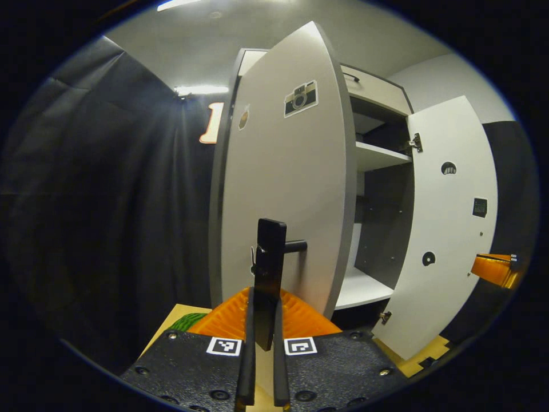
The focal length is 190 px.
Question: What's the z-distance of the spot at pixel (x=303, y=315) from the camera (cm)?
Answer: 9.4 cm.

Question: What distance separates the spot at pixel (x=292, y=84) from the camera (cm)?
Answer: 15.0 cm.

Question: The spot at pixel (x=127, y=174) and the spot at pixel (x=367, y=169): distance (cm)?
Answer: 83.6 cm.

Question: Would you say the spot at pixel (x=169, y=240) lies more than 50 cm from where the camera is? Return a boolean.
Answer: True

